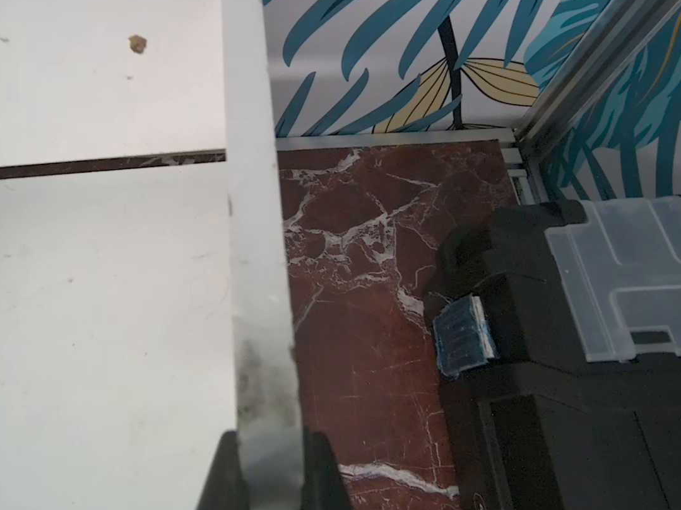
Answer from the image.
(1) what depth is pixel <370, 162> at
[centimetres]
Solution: ~52.3 cm
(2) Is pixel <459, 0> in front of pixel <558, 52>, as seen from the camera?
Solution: yes
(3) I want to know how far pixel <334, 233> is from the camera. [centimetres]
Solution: ~48.5 cm
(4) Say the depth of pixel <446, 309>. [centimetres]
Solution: ~36.4 cm
